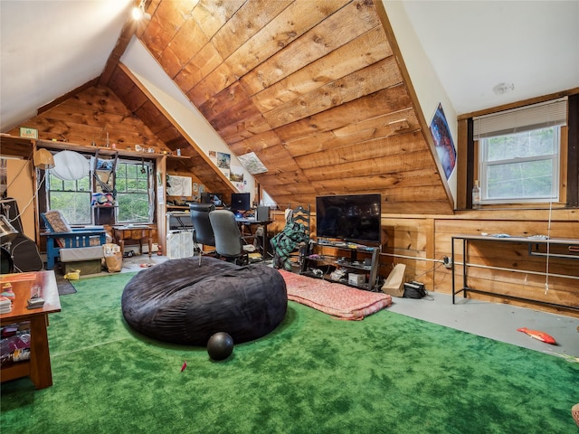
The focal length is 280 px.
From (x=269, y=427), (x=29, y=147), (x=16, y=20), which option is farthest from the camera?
(x=29, y=147)

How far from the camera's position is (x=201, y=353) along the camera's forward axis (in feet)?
6.08

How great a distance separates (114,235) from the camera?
530 centimetres

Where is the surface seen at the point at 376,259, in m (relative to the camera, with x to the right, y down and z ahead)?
(1.01, 0.49, 3.25)

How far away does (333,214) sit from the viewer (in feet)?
12.3

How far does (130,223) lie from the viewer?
566cm

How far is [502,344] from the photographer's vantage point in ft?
6.57

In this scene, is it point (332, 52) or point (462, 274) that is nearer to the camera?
point (332, 52)

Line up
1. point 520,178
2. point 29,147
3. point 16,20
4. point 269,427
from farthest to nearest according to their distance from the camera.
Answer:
point 29,147, point 520,178, point 16,20, point 269,427

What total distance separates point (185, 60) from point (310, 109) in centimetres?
182

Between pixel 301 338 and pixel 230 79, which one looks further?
pixel 230 79

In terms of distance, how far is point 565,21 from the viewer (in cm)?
216

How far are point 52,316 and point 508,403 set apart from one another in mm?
3326

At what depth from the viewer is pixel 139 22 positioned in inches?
137

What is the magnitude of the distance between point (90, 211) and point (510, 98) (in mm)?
6636

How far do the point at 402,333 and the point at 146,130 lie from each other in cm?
589

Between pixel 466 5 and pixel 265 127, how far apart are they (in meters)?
2.41

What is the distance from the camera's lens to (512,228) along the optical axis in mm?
2803

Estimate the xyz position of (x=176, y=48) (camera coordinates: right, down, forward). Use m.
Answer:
(-1.41, -2.12, 3.51)

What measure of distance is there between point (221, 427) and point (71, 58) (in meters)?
4.14

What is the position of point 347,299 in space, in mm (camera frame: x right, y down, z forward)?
(584, 828, 2805)

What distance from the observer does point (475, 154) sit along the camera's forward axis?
3.27 meters

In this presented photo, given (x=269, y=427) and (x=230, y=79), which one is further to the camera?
(x=230, y=79)
